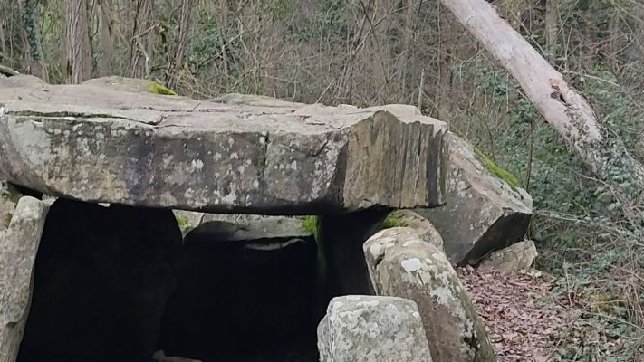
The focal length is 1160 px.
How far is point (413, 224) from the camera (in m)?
6.117
